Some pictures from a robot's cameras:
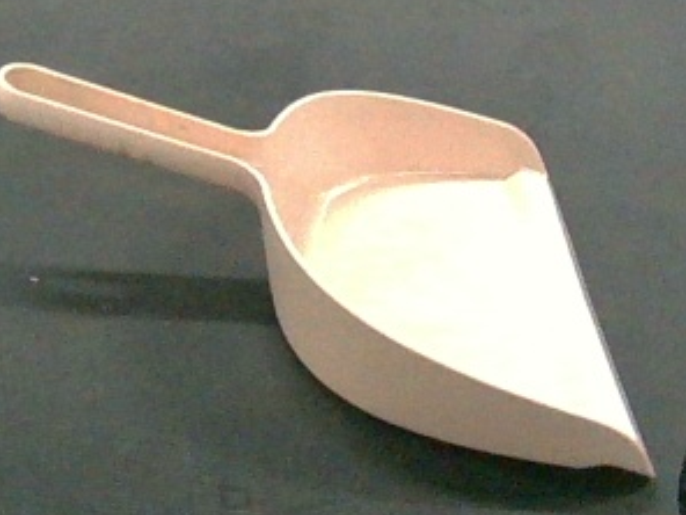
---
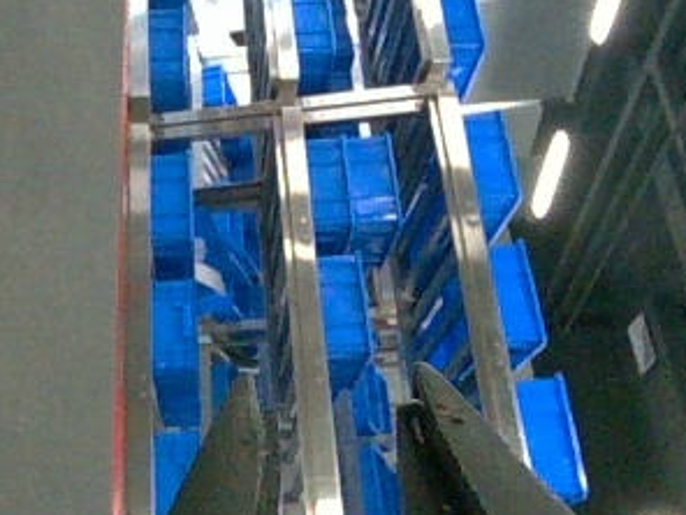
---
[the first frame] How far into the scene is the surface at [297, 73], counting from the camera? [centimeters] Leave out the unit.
68.3
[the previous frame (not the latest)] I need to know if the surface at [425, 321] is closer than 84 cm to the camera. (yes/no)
yes
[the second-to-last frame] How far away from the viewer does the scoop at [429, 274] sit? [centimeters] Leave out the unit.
47.5
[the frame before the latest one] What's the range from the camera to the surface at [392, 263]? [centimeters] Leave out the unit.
47.8
